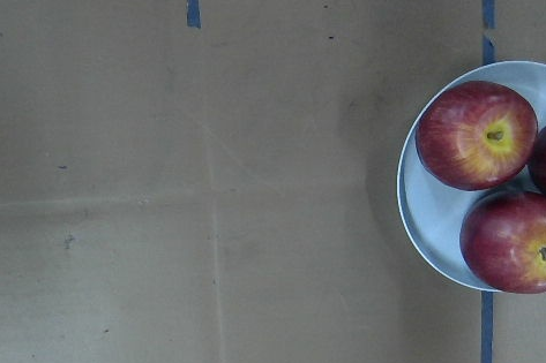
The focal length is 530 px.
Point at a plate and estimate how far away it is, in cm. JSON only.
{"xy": [434, 208], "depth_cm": 44.2}
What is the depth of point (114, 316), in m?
0.453
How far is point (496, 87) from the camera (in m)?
0.377
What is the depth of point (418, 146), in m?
0.407
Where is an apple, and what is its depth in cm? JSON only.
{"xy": [477, 130], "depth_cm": 37.0}
